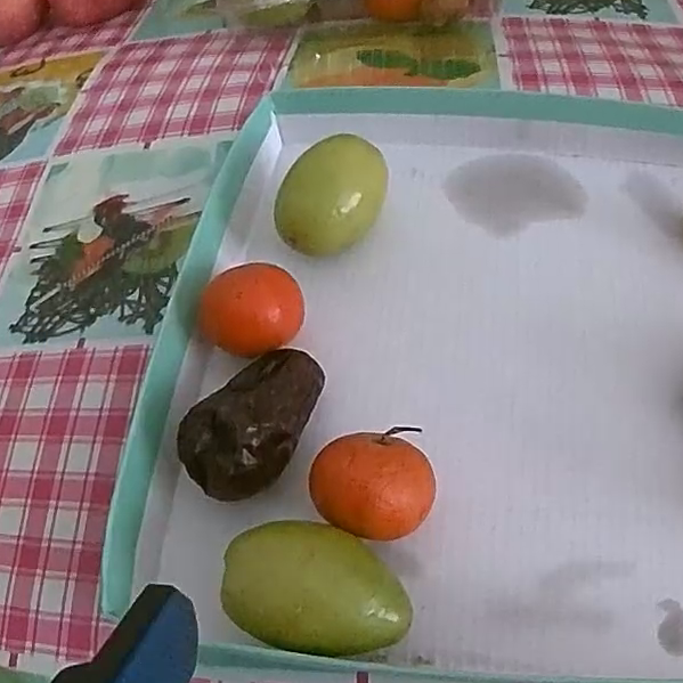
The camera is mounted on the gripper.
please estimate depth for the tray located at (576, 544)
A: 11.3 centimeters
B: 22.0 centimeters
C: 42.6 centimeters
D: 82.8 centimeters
B
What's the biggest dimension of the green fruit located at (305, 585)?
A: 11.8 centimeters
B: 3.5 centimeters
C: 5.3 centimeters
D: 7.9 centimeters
C
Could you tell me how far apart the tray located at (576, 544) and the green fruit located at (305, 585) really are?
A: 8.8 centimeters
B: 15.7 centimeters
A
